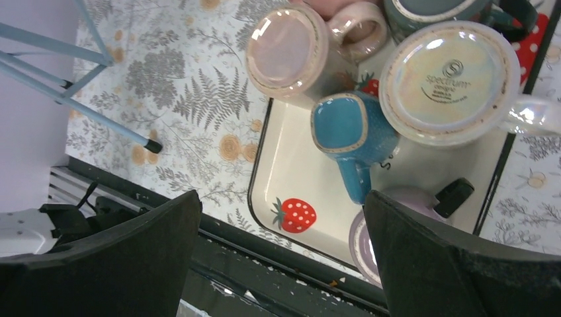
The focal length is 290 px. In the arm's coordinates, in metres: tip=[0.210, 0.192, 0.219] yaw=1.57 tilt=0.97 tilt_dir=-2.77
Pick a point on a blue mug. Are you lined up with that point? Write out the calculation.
Blue mug: at (355, 137)
Going straight down, the gripper lands at: (352, 180)
Offset right in the image ≈ 0.011 m
Offset up in the image ≈ 0.038 m
Image right, in the arm's axes = (cos(yaw), sin(yaw)) = (cos(1.57), sin(1.57)) = (0.001, 1.000)
Image up, in the arm's axes = (-sin(yaw), cos(yaw)) = (-1.000, 0.001)
Move = offset right × image right + offset up × image up = 0.011 × (0.001, 1.000) + 0.038 × (-1.000, 0.001) = (-0.038, 0.011) m
Target = tip + move = (0.210, 0.192) + (-0.038, 0.011) = (0.172, 0.203) m
Distance to move = √((-0.038)² + 0.011²) = 0.040 m
Lined up (within 0.02 m)? 0.040 ≥ 0.02, so no
